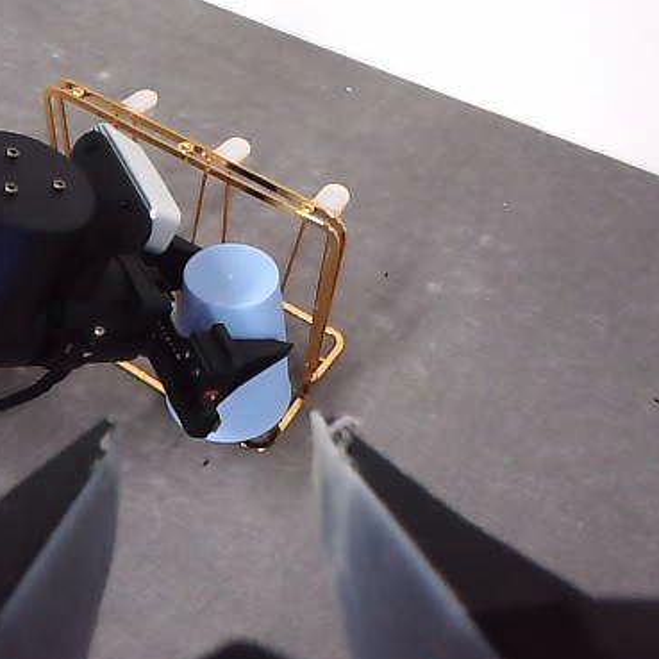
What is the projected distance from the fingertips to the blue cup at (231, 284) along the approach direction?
29.5cm

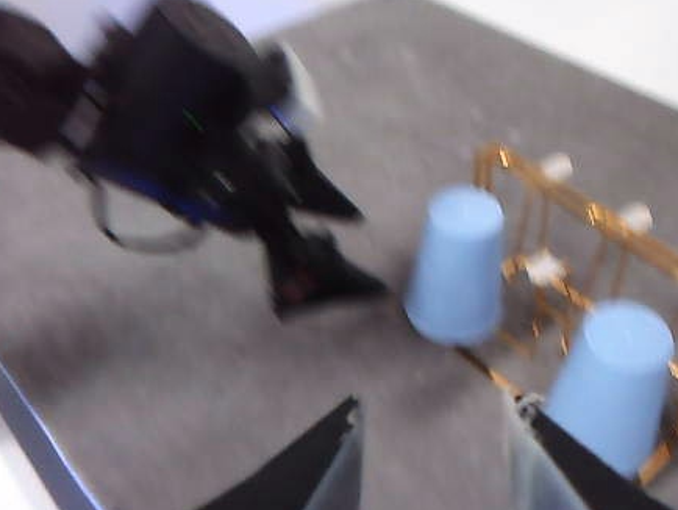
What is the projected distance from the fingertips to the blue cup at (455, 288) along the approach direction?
39.1cm

